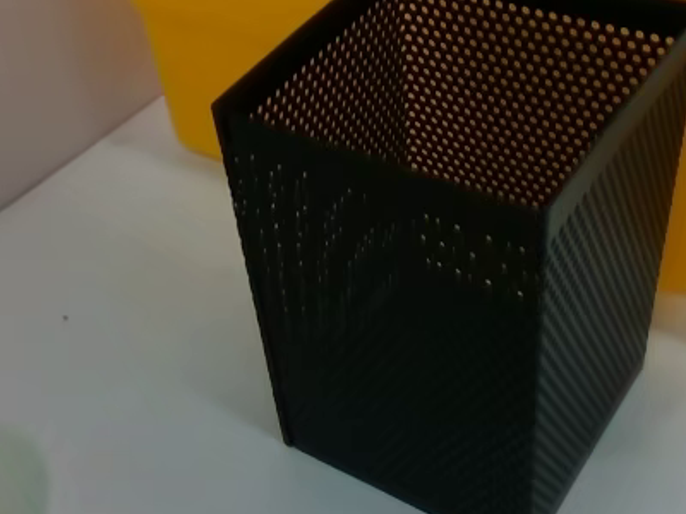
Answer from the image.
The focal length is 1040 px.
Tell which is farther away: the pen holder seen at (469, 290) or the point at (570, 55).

The point at (570, 55), I'd say.

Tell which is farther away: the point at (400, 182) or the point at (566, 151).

The point at (566, 151), I'd say.

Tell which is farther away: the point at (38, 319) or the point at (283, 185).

The point at (38, 319), I'd say.

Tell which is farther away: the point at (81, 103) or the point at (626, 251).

The point at (81, 103), I'd say.

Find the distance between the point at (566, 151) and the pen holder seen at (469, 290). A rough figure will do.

They're about 0.08 m apart.

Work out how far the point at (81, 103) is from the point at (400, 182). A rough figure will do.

Close to 0.22 m.

